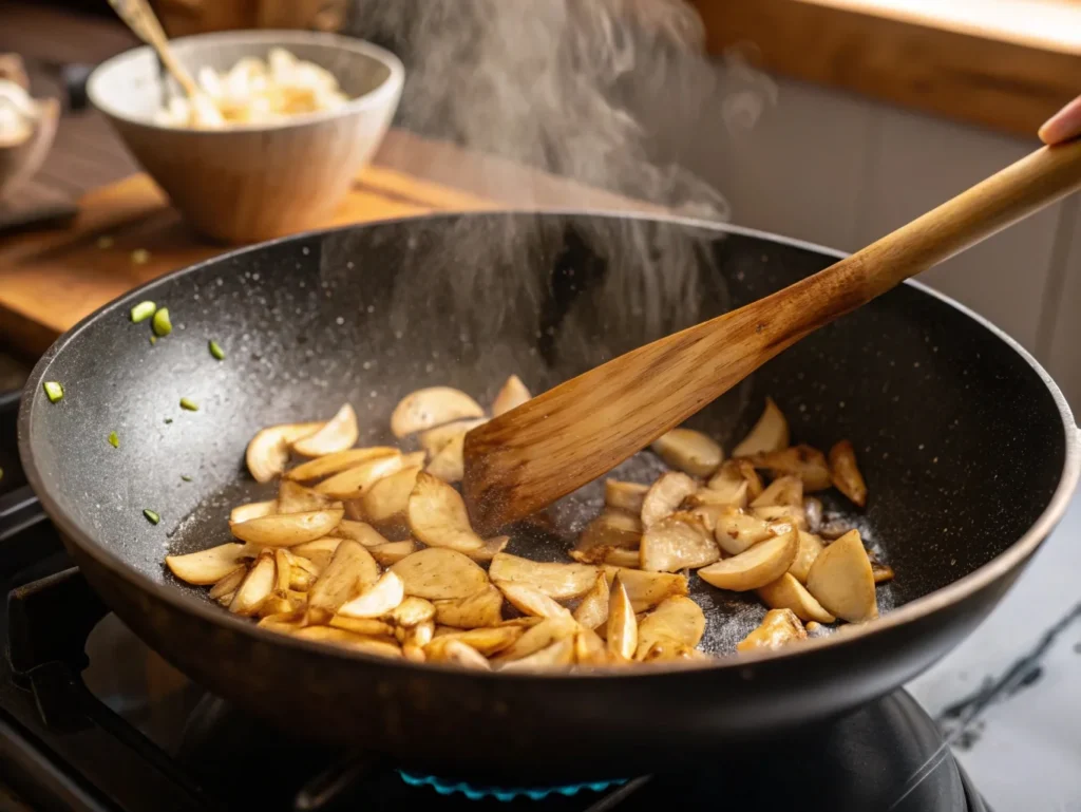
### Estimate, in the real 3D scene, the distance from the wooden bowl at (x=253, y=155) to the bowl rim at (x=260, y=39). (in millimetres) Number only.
121

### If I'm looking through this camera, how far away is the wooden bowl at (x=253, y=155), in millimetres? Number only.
649

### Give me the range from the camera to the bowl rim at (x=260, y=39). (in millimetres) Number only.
748

